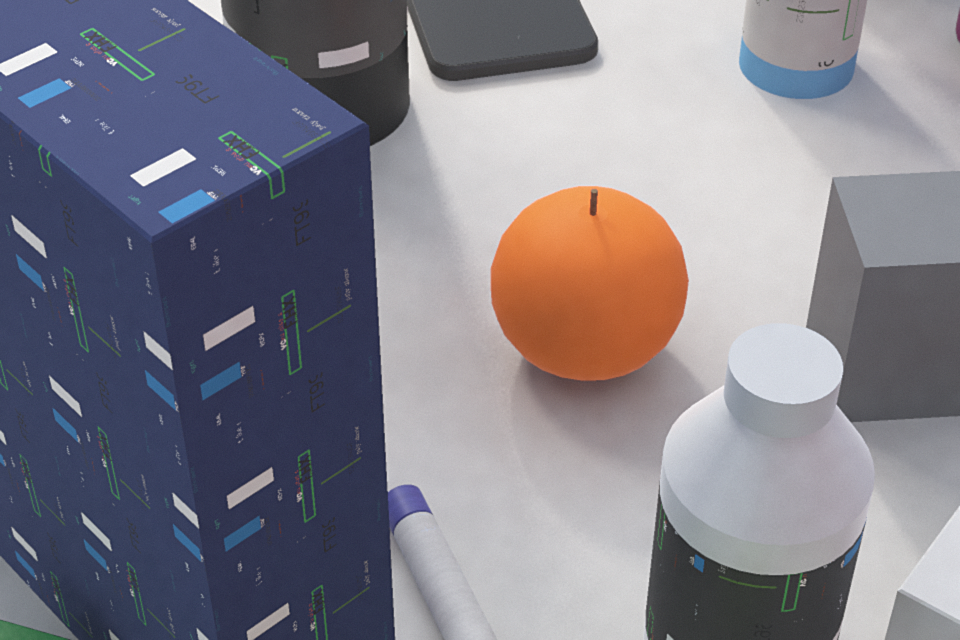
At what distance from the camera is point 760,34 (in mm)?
756

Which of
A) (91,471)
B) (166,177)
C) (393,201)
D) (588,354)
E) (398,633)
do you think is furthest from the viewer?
(393,201)

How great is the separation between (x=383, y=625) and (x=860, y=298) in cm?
19.6

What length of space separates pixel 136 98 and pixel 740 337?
175 mm

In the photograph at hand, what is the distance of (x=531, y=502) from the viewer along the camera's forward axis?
601 millimetres

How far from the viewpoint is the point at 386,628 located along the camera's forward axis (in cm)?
51.0

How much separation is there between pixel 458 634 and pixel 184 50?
0.718 ft

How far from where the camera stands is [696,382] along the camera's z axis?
64.2 cm

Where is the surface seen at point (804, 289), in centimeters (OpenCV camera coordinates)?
(12.4, -1.2, 67.9)

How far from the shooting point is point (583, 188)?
0.627 m

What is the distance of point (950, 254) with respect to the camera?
58.2 cm

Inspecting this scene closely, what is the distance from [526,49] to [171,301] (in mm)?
430

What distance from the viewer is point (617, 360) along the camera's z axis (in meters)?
0.612

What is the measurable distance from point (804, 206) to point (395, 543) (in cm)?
23.5

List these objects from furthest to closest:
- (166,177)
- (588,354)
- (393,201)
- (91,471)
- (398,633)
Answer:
(393,201) → (588,354) → (398,633) → (91,471) → (166,177)

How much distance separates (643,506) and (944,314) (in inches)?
4.71

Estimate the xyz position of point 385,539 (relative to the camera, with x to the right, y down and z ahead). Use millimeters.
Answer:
(-26, 60, 484)

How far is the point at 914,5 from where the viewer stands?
0.819m

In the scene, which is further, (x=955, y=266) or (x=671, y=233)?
(x=671, y=233)

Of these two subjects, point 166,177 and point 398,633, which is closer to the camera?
point 166,177

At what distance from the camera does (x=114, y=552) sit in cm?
48.3

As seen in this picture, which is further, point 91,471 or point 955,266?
point 955,266

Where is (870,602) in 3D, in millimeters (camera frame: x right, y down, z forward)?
(126, 91, 571)
